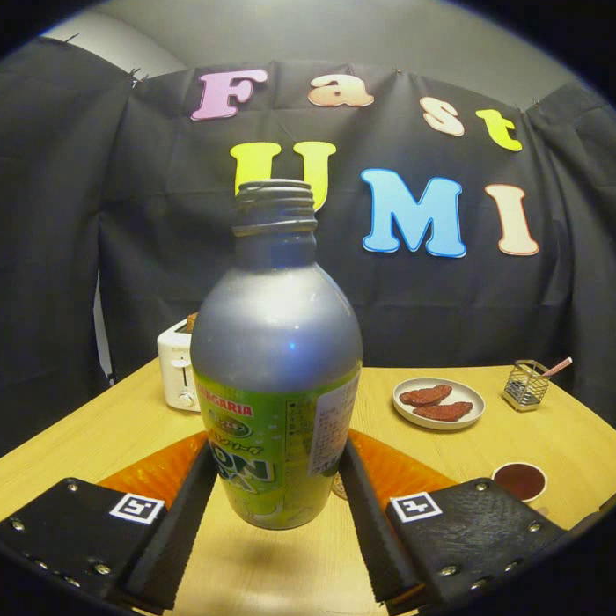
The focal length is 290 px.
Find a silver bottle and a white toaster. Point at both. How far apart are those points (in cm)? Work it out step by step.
Silver bottle: at (275, 343), depth ≈ 8.0 cm
White toaster: at (177, 370), depth ≈ 44.5 cm
Offset across the image ≈ 18.7 cm
Depth offset = 44.5 − 8.0 = 36.5 cm
Straight-line distance = √(offset across the image² + depth offset²) = √(18.7² + 36.5²) = 41.0 cm
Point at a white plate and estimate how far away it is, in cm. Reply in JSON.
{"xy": [439, 402], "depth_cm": 47.8}
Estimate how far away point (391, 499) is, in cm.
6.8
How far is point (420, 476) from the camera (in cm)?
8.5
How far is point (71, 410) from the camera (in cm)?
66.9
